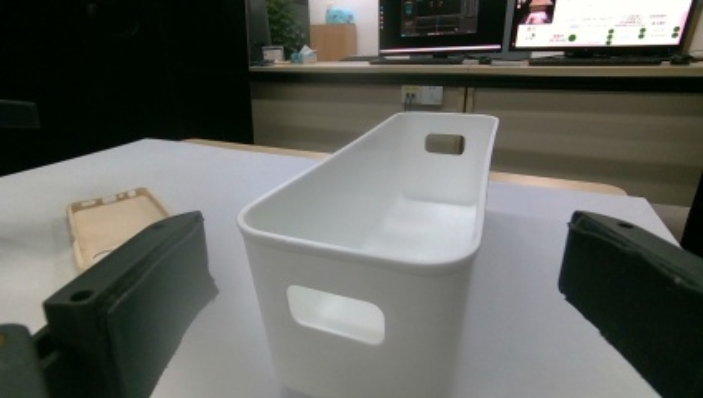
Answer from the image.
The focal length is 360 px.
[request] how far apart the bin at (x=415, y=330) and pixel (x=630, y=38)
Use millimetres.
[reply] about 1795 mm
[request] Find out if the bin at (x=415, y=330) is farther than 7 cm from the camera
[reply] yes
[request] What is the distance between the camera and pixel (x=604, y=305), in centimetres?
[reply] about 7.6 cm
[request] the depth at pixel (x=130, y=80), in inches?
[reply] about 59.7 in
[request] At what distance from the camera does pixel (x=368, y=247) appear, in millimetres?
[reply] about 307 mm
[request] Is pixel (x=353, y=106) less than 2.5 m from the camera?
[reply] yes
